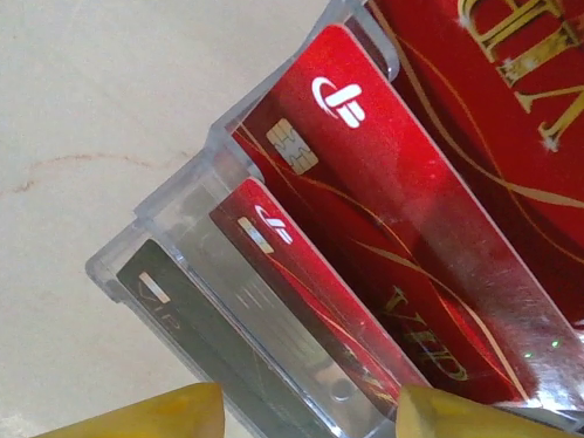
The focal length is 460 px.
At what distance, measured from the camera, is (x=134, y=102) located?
15.5cm

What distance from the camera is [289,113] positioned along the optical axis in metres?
0.084

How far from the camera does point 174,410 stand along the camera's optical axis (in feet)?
0.254

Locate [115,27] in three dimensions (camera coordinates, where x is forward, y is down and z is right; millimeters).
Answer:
(154, -62, -57)

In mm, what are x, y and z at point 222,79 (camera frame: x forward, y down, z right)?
(159, -47, -23)

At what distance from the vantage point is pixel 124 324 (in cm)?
15.8

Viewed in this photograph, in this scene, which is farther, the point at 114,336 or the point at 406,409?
the point at 114,336

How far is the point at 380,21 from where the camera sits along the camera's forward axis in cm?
7.1

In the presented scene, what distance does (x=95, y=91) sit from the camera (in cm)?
15.4

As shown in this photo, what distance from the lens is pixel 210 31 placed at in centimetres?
15.7

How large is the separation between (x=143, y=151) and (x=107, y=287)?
0.046 metres

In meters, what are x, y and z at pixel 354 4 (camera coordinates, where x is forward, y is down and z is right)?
(0.071, -0.033, 0.009)

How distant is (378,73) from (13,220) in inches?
5.31

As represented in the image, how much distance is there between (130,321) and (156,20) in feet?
0.332

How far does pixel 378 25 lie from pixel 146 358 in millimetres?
134

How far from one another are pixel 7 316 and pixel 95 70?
0.086 m

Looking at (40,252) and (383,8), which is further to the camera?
(40,252)

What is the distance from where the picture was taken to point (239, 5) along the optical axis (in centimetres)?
15.8

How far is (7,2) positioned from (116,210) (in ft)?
0.236

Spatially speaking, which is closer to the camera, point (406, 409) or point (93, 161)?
point (406, 409)

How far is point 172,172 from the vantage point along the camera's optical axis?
0.158 metres
